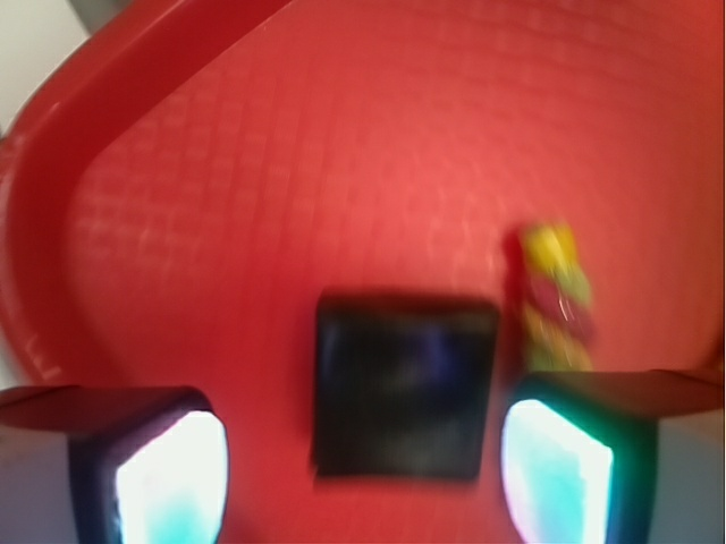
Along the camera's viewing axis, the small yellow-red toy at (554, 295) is 5.2 inches out.
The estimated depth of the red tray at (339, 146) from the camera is 5.4 inches.
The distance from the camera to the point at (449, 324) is 4.7 inches.
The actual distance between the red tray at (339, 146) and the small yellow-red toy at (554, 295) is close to 3.7 inches.
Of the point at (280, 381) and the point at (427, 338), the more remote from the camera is the point at (280, 381).
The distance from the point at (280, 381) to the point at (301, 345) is 0.6 inches.
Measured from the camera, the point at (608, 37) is 5.2 inches away.
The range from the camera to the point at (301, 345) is 5.6 inches.
